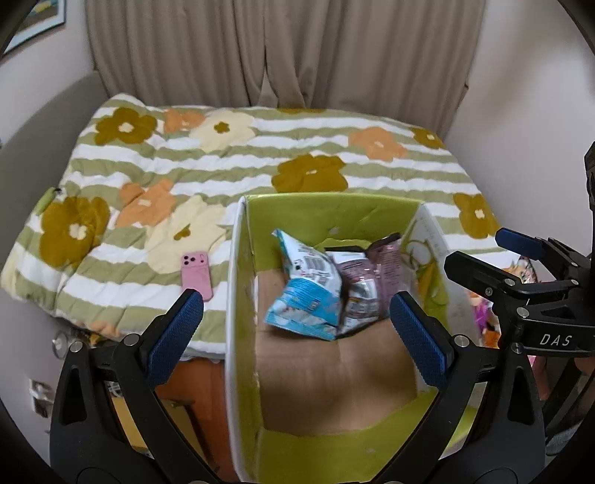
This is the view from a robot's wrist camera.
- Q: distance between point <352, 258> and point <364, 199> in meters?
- About 0.073 m
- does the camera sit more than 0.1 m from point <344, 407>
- Yes
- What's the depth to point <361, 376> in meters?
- About 0.238 m
